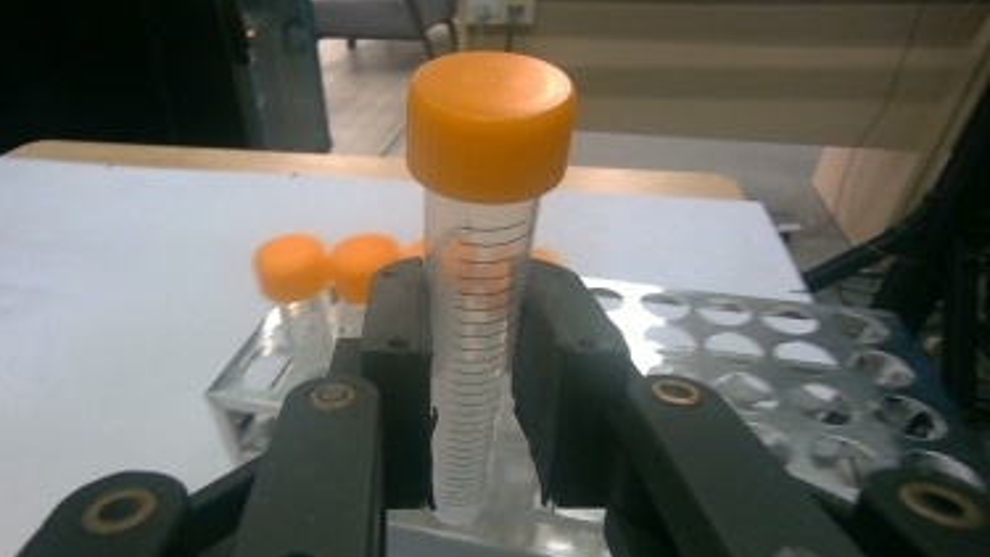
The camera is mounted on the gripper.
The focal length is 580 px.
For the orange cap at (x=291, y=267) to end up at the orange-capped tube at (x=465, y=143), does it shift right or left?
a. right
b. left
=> a
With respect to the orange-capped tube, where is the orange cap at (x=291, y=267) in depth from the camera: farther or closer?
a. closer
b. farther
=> b
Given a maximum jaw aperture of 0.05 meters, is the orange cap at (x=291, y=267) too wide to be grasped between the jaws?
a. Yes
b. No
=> b
